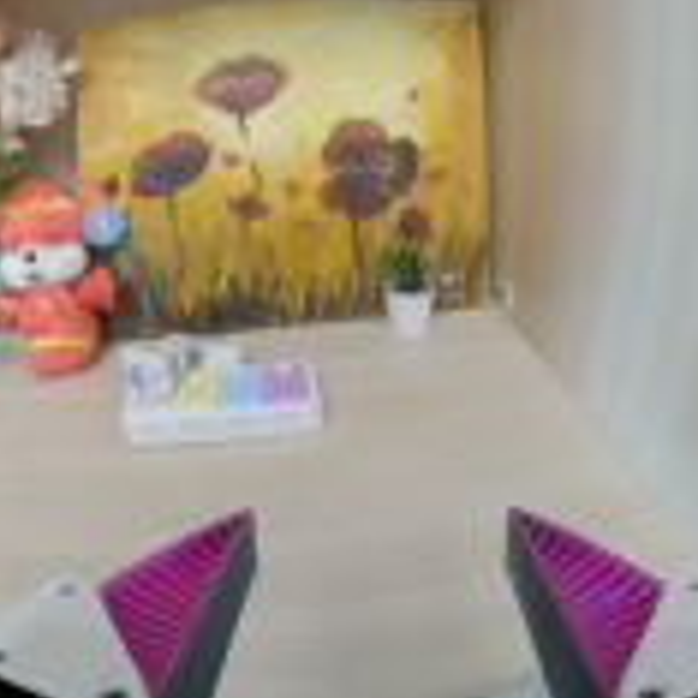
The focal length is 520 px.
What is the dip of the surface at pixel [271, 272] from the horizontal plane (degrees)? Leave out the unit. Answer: 79
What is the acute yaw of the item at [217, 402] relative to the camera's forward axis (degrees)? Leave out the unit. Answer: 83
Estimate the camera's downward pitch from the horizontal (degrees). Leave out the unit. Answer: 31
